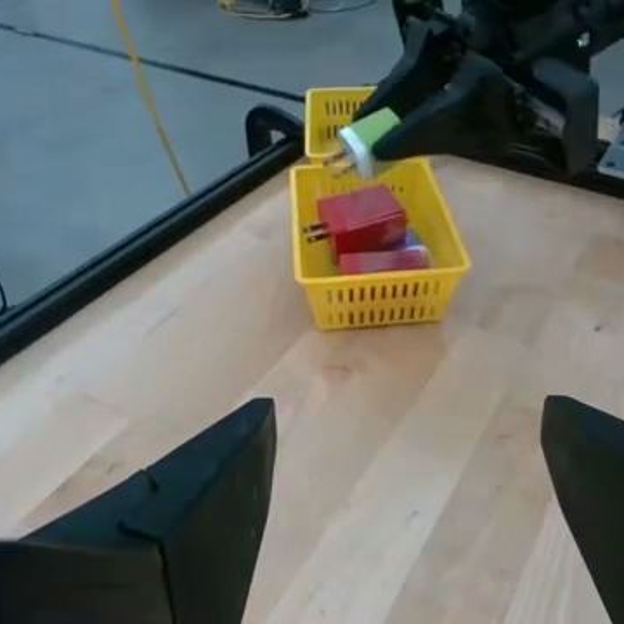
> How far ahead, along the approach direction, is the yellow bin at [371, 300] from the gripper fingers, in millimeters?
That'd be 255 mm.
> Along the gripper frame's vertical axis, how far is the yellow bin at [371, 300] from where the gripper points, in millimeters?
It's 60 mm down in the gripper's frame.
